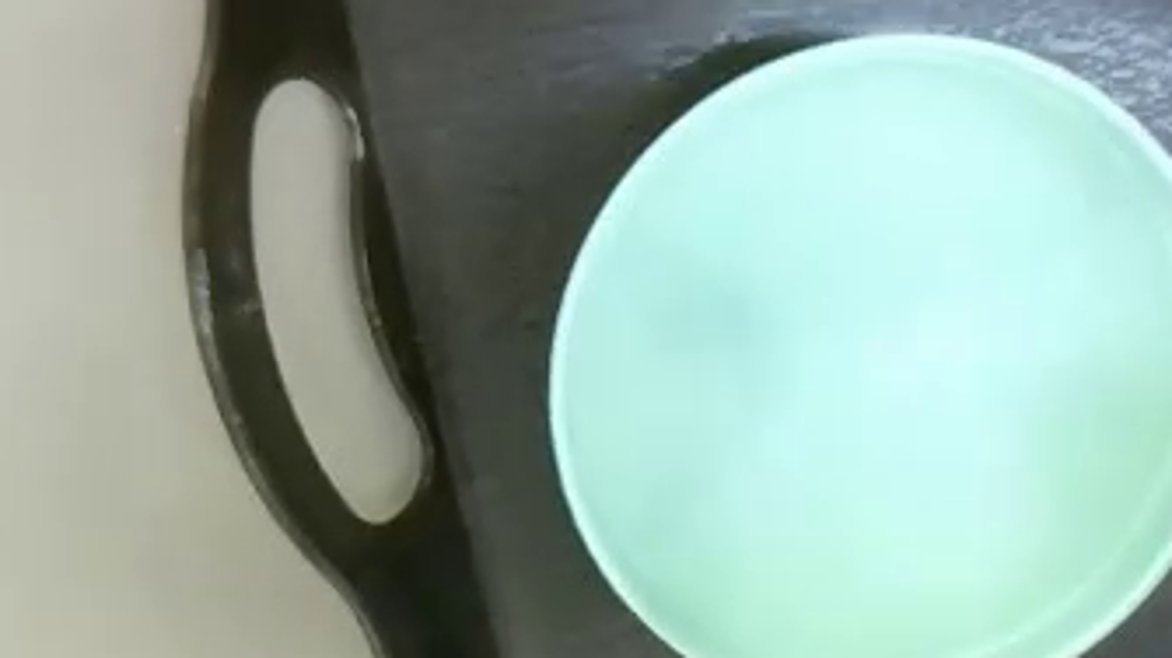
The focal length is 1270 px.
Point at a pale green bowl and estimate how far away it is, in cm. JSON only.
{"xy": [893, 404], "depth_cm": 25.2}
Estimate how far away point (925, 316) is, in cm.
24.6
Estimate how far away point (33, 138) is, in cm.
23.0
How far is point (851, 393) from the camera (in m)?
0.251
